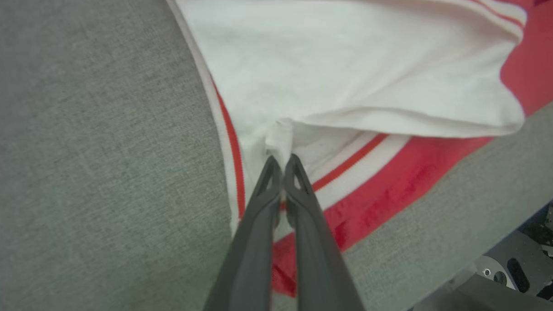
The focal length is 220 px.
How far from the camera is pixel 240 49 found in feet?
0.351

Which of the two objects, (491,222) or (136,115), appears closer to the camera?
(136,115)

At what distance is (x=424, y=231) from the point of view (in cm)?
12.2

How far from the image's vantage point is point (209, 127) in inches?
4.17

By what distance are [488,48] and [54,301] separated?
24.8 centimetres

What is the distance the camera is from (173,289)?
4.13 inches

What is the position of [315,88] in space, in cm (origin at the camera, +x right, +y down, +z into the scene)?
(2.0, -3.4, 11.1)

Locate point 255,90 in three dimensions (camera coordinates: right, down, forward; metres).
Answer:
(-0.010, -0.032, 0.108)

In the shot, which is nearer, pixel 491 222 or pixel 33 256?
pixel 33 256

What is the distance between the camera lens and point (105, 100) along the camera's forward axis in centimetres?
10.0

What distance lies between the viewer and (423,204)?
0.398 feet

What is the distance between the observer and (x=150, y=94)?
10.3cm

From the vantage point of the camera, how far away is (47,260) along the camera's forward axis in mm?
97

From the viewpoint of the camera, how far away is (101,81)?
3.95 inches

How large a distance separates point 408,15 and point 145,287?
0.613ft

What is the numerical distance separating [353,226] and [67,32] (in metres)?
0.173

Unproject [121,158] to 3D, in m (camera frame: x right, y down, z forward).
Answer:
(-0.072, 0.001, 0.101)

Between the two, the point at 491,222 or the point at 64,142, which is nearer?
the point at 64,142

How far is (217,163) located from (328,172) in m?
0.055

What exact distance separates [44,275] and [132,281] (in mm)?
41
